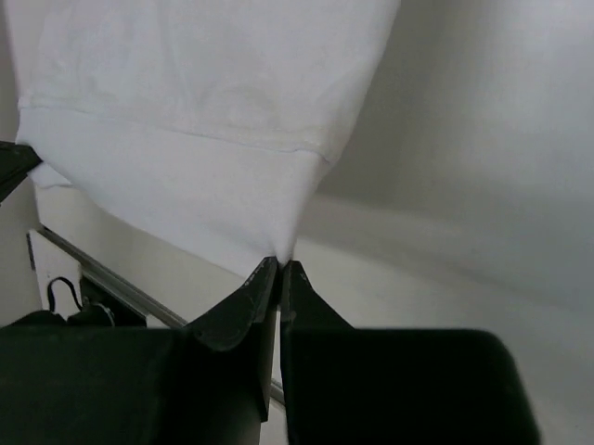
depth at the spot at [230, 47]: 23.4 cm
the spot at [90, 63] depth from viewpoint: 30.7 cm
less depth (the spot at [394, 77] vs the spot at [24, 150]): the spot at [394, 77]
